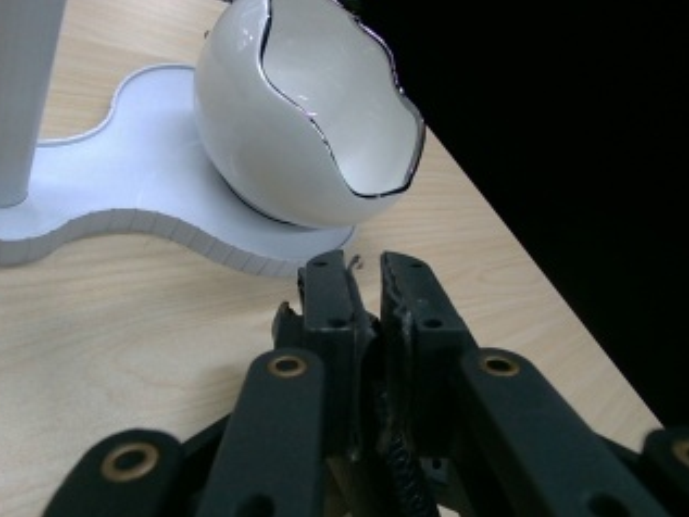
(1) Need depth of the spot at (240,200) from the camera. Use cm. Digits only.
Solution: 26.4
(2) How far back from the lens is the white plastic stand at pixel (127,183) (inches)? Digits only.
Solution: 8.7
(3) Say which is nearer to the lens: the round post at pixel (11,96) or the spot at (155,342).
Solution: round post at pixel (11,96)
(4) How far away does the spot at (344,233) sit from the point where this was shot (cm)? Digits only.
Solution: 30.6
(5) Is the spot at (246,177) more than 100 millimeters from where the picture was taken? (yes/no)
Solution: yes
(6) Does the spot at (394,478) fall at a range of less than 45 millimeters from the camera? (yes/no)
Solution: no
